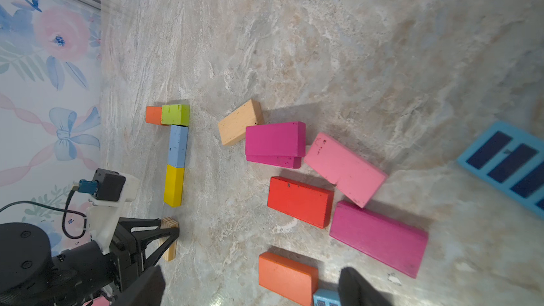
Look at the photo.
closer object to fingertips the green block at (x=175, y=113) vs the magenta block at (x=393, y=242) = magenta block
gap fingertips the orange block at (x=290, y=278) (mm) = 129
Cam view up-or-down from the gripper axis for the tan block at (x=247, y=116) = up
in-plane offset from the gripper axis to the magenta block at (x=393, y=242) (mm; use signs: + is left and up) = -98, -32
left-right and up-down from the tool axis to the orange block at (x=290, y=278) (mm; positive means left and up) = -33, -101
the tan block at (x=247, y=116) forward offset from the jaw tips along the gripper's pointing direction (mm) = 173
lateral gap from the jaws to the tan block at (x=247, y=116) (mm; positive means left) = 10
